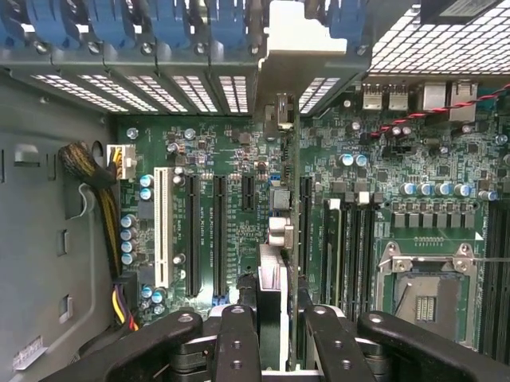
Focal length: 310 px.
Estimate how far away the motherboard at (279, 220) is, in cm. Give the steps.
Real size ≈ 27.5 cm
Endpoints: (124, 216), (496, 227)
Size in pixels = √((496 − 124)² + (227 − 216)²) = 372 px
Depth = focal length × real size / size in pixels = 310 × 27.5 / 372 = 22.9 cm
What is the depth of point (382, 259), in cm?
23.6
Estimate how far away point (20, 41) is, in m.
0.115
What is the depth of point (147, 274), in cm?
23.3
